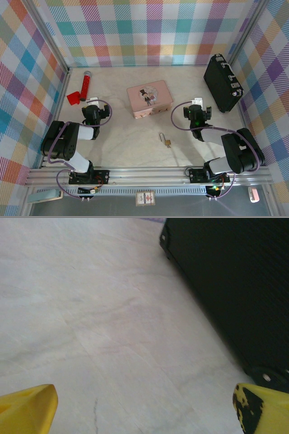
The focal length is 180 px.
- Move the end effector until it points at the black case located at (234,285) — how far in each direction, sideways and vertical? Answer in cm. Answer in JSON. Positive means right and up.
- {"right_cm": 10.4, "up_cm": 2.5}
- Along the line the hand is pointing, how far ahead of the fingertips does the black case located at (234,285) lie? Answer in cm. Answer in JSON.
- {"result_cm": 13.5}
